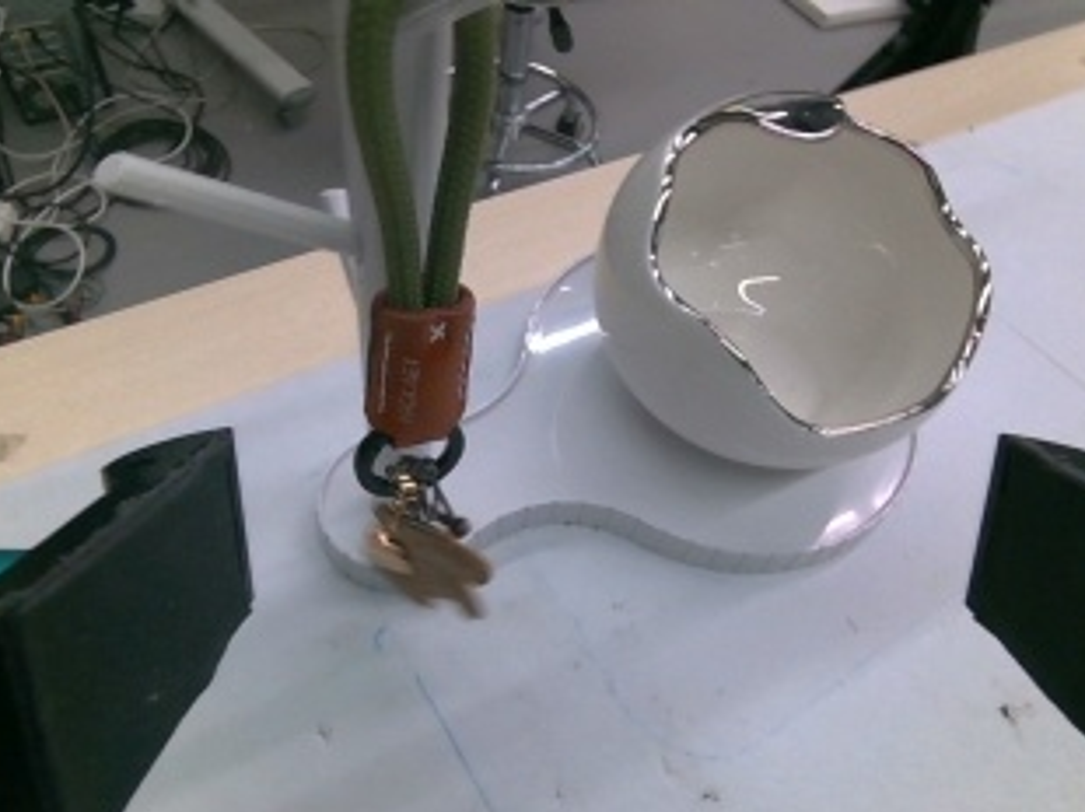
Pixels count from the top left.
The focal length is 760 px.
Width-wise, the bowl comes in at 0.137 m.
